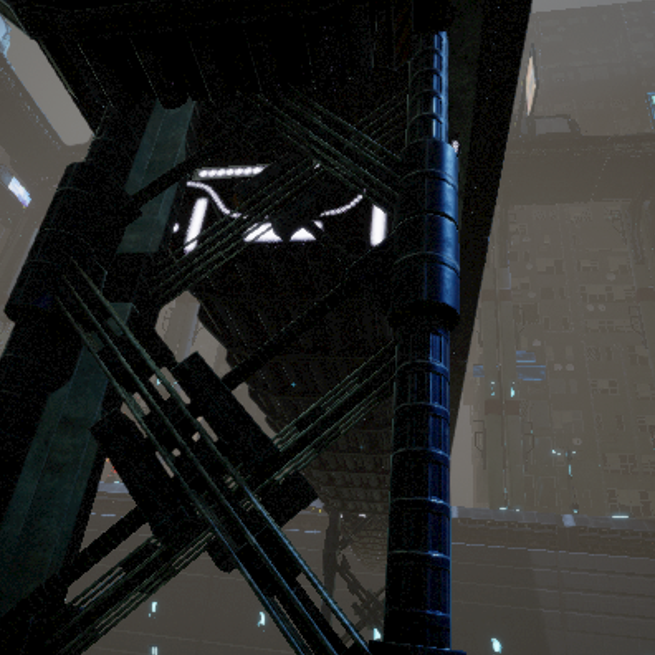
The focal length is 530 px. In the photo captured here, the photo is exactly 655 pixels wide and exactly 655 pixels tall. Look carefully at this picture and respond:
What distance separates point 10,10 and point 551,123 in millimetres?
63157

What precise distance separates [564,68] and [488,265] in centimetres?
3261

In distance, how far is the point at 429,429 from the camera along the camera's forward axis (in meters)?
2.68

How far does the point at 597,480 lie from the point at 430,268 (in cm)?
4167

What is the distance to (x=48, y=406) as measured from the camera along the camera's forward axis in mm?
3442

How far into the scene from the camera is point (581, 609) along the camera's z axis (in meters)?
24.6

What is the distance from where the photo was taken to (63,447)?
12.5ft

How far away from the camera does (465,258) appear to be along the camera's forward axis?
8287 millimetres

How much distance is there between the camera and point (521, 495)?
31.9m

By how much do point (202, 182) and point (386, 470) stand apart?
7632mm

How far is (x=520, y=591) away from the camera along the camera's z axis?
25.4 m

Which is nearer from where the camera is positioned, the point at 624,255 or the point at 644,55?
the point at 624,255

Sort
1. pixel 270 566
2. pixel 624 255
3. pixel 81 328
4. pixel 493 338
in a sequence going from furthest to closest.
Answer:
1. pixel 624 255
2. pixel 493 338
3. pixel 81 328
4. pixel 270 566

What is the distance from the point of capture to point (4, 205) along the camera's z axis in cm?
5245

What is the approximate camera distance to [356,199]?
19.2 feet

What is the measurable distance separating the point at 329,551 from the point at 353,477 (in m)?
4.52

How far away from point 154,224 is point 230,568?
10.2 feet

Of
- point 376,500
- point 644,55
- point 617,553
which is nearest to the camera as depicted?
point 376,500

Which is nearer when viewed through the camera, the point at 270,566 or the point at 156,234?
the point at 270,566

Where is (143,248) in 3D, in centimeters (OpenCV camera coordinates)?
(-166, -68, 478)

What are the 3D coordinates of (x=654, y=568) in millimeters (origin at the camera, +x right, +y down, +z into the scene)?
(15830, 11767, 25137)

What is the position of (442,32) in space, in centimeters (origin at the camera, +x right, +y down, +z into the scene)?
(91, -233, 448)

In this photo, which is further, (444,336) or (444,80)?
(444,80)
